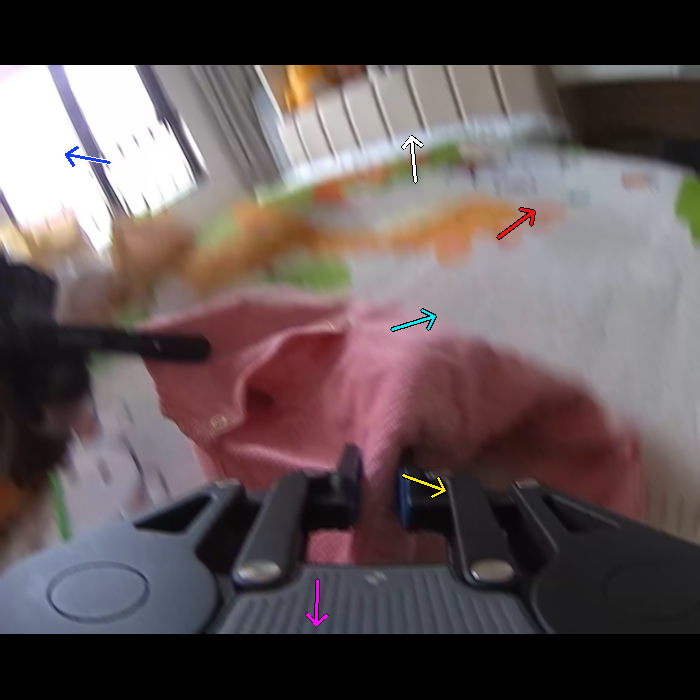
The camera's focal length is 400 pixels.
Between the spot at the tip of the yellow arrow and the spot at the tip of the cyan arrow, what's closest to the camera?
the spot at the tip of the yellow arrow
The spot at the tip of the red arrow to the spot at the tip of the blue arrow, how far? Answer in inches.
120.3 in
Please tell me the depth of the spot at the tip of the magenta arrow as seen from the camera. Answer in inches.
1.8 in
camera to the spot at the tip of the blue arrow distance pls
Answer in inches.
80.9 in
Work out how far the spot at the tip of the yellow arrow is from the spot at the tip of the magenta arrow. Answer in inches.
2.1 in
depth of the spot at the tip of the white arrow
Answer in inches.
61.1 in
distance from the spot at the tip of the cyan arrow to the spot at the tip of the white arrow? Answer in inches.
60.2 in
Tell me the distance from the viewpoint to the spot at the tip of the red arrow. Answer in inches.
16.9 in
